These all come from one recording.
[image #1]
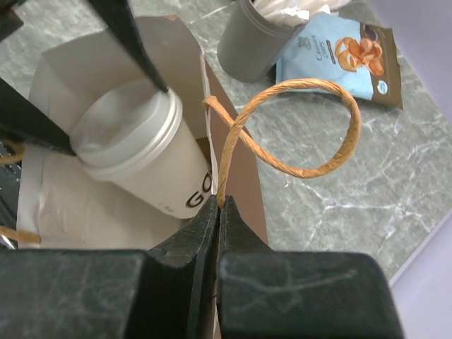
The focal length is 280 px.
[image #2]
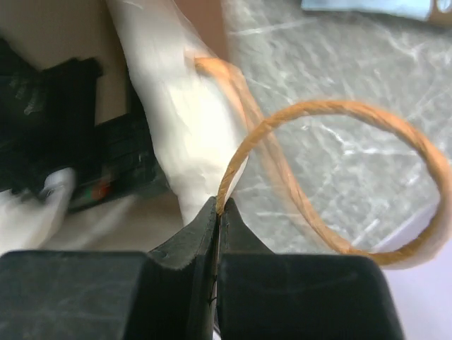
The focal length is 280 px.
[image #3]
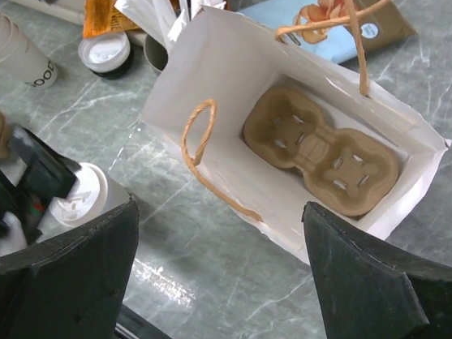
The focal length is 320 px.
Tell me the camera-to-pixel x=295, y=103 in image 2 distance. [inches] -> 17.0 in.
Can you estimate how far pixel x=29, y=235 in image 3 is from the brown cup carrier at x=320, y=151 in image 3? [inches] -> 13.8 in.
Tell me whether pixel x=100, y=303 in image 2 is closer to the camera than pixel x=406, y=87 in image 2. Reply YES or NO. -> YES.
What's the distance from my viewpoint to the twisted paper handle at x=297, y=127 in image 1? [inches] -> 20.4 in.
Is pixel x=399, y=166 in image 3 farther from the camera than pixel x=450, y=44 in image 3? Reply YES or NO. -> NO.
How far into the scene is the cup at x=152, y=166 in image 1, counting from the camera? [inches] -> 7.8 in.
